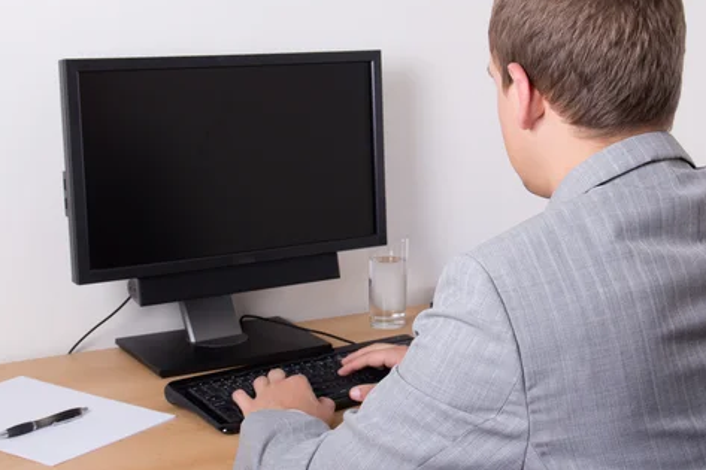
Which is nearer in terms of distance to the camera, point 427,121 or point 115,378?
point 115,378

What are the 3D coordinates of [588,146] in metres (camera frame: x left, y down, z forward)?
(-0.26, -0.10, 1.18)

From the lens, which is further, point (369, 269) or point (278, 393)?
point (369, 269)

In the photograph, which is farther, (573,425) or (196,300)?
(196,300)

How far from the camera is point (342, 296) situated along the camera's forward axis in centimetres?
212

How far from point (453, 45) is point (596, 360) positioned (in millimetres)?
1252

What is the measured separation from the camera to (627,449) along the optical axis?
1043mm

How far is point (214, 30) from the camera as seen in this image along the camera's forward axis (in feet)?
6.24

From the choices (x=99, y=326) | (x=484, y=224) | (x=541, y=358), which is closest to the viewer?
(x=541, y=358)

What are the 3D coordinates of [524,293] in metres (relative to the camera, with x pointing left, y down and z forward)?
(-0.16, 0.05, 1.02)

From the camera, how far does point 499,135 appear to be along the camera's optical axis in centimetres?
225

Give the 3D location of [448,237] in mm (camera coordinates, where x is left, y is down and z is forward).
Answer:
(-196, 6, 2227)

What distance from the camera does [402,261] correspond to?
79.5 inches

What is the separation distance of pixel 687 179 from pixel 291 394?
2.08ft

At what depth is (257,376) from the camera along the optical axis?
1.62m

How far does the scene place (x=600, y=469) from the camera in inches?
41.0

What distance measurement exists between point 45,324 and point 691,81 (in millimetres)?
1536

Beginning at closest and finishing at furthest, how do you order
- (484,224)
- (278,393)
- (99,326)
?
(278,393) → (99,326) → (484,224)

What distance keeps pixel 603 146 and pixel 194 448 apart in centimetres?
66

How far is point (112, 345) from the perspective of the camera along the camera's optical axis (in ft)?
6.23

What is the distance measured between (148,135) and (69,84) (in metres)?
0.15

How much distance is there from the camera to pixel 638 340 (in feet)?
3.38

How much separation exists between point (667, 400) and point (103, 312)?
3.62 feet
